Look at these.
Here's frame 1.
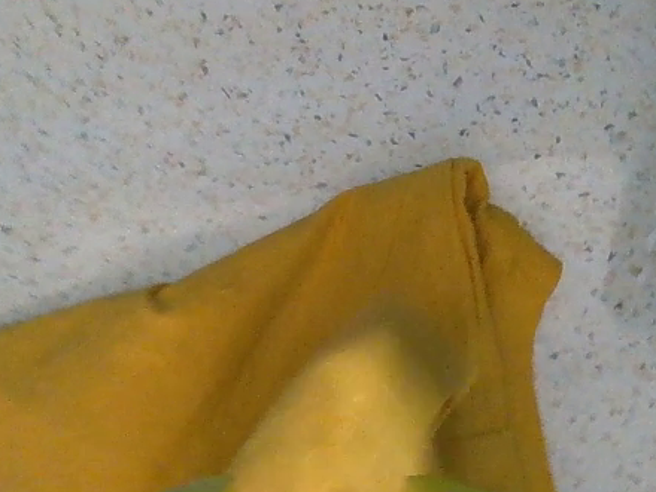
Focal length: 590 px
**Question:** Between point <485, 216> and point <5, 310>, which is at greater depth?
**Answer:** Point <5, 310>

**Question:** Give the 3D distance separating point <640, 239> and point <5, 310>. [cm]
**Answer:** 24.3 cm

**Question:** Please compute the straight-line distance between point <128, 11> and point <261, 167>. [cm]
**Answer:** 8.4 cm

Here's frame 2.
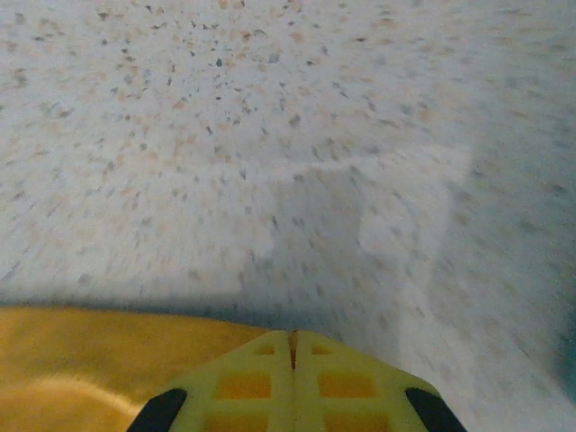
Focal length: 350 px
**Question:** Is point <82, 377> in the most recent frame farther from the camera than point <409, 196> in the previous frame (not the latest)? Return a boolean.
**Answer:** False

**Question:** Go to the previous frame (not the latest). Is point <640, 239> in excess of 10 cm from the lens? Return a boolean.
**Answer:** True

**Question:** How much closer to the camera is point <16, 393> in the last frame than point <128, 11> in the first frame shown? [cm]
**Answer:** 11.5 cm

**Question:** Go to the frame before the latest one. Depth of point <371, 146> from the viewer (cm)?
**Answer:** 21.6 cm

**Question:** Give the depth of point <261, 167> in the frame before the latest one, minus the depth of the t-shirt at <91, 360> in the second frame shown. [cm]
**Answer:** 10.7 cm

